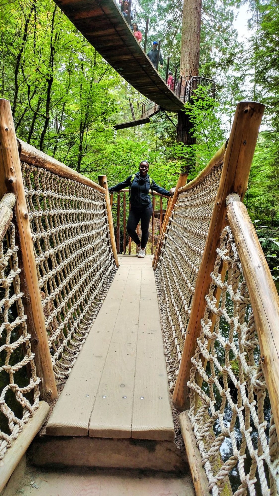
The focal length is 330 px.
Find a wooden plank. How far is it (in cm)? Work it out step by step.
Position in the image: (151, 369)
Endpoints: (149, 263), (154, 438)
Size in the image = √((154 - 149)² + (438 - 263)²) = 175 px
Real size ≈ 119.7 cm
Depth = focal length · real size / size in the image = 330 · 119.7 / 175 = 225.7 cm
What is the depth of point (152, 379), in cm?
224.3
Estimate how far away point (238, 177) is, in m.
1.625
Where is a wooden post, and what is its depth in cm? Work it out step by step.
Position in the image: (217, 223)
Endpoints: (177, 409), (251, 101)
Size in the image = √((251 - 177)² + (409 - 101)²) = 317 px
Real size ≈ 160.7 cm
Depth = focal length · real size / size in the image = 330 · 160.7 / 317 = 167.3 cm
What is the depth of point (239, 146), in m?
1.559
